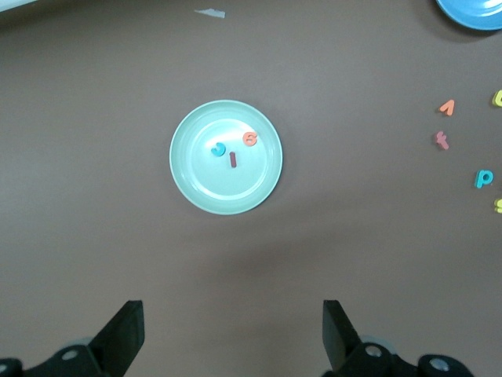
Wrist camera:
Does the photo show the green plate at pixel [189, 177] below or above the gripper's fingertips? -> above
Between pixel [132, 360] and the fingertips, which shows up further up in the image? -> the fingertips
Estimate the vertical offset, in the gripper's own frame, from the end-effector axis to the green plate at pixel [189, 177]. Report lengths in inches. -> up: 2 inches
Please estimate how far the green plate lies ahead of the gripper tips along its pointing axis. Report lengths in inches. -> about 15 inches
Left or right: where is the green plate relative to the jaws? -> left
